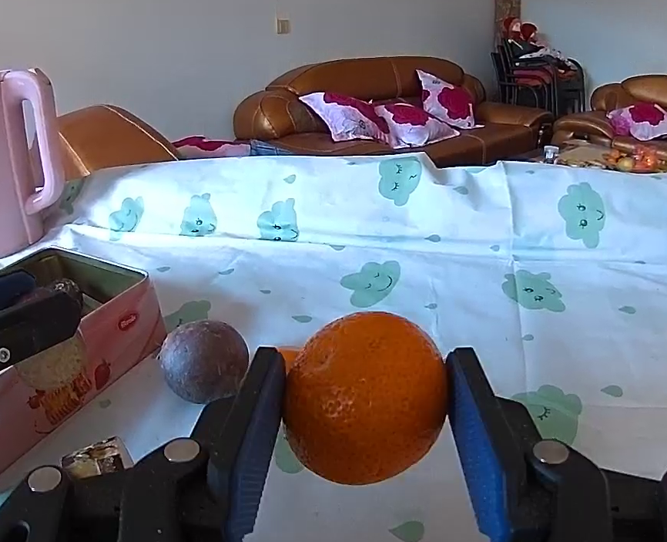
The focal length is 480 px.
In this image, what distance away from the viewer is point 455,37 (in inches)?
140.56

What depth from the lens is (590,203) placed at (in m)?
0.380

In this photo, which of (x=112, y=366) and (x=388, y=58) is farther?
(x=388, y=58)

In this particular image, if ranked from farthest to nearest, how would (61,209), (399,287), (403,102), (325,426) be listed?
(403,102) → (61,209) → (399,287) → (325,426)

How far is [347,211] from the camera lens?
442 mm

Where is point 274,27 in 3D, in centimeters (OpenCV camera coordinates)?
(-37.4, -145.9, 257.3)

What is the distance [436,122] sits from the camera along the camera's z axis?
8.659 feet

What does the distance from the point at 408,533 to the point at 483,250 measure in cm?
28.0

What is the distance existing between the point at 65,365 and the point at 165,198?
37.2cm

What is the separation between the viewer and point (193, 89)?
2393mm

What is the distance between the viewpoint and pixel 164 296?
1.200 ft

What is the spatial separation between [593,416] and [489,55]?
4414mm

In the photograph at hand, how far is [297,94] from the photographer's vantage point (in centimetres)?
249.5

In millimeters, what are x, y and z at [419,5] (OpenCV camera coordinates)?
(653, -2063, 3235)

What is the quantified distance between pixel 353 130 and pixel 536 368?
2166mm

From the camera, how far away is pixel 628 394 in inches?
8.79

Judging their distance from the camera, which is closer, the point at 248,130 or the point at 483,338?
the point at 483,338
